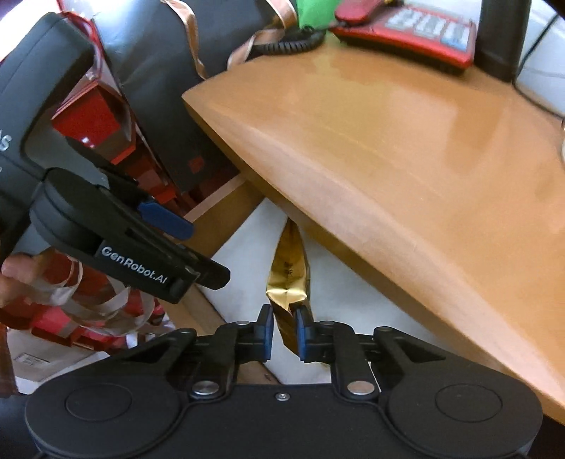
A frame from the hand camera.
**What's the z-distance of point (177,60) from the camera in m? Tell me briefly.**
I'd say 0.248 m.

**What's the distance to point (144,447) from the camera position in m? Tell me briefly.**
That's 0.034 m.

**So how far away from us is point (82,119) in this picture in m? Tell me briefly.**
Somewhere near 0.234 m.

